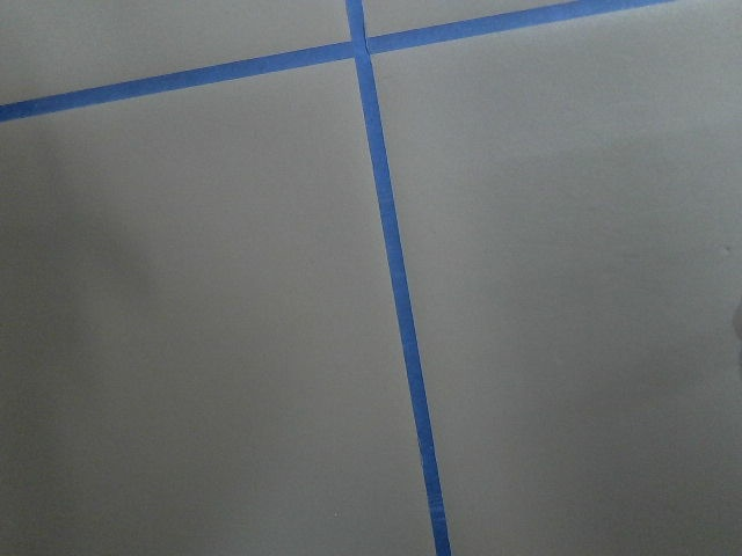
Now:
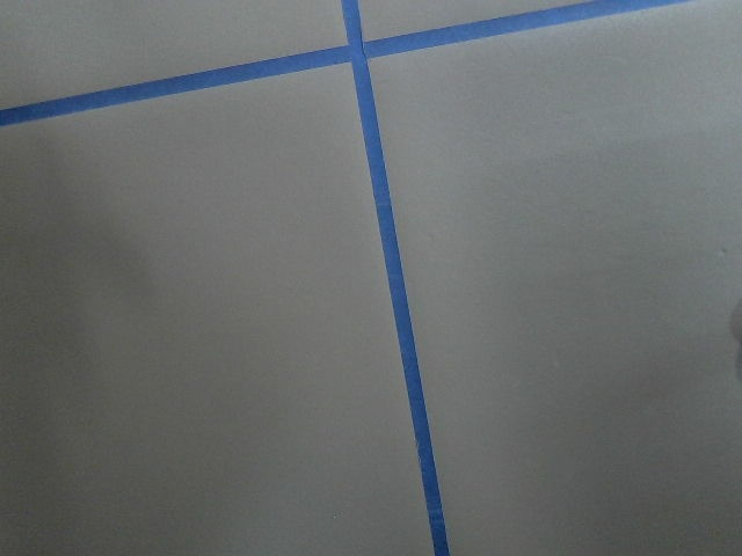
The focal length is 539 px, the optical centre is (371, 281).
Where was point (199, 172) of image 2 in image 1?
[201, 168]
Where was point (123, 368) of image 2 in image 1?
[124, 365]
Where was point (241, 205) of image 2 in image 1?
[243, 202]
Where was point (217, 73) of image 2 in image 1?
[219, 69]
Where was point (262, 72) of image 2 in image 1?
[265, 68]
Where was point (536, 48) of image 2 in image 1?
[540, 44]
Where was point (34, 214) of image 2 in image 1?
[35, 210]
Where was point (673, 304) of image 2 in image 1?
[676, 302]
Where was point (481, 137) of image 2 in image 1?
[485, 134]
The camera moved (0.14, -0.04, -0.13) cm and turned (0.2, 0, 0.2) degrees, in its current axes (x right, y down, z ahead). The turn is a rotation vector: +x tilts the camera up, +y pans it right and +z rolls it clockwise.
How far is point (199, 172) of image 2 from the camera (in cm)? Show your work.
In image 1: (201, 168)
Lens distortion: small
Corrected for the turn = (201, 168) rotated by (-0.2, 0, -0.2) degrees = (201, 171)
Shift in x = 201 - 199 = 2 px, too small to triangulate
Depth by eye ~ 33.3 cm
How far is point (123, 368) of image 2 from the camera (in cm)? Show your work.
In image 1: (124, 365)
Lens distortion: small
Corrected for the turn = (124, 365) rotated by (-0.2, 0, -0.2) degrees = (124, 368)
Shift in x = 124 - 123 = 1 px, too small to triangulate
Depth by eye ~ 34.8 cm
